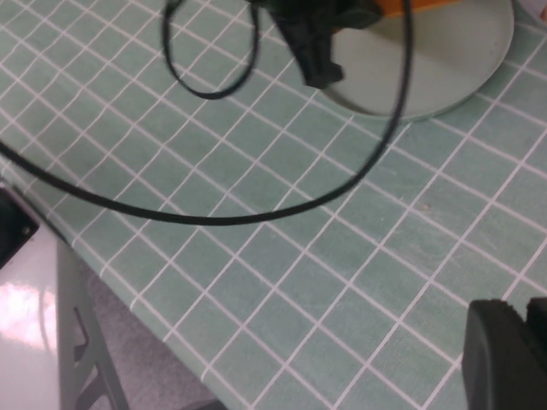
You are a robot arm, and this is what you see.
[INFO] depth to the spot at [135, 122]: 22 inches
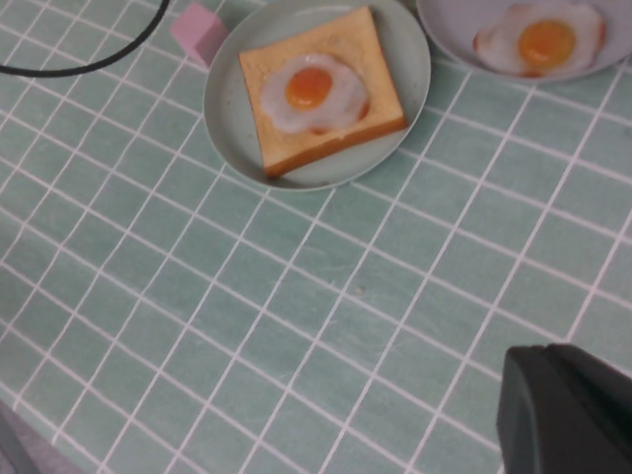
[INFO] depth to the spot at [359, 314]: 17 inches
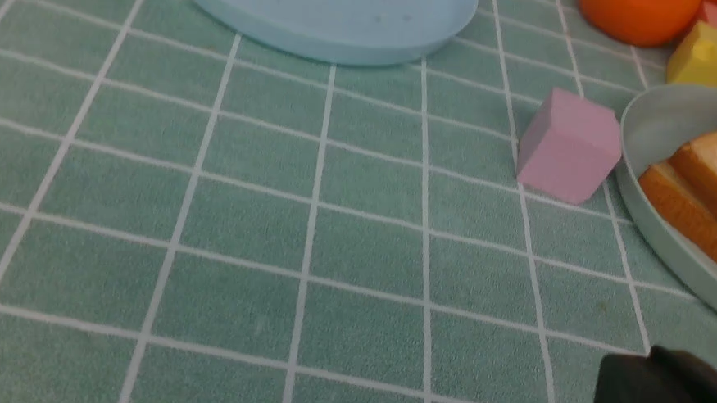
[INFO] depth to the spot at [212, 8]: 14 inches
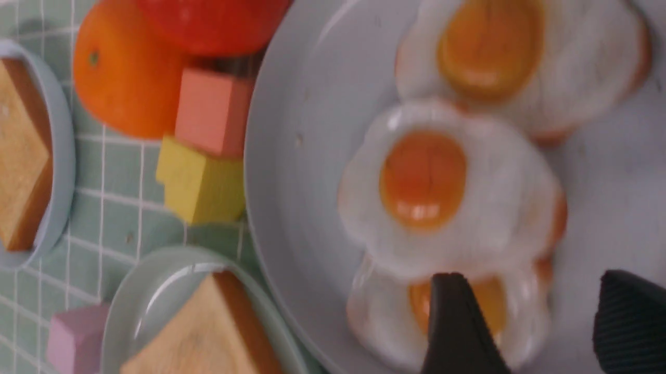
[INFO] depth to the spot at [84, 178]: 14 inches
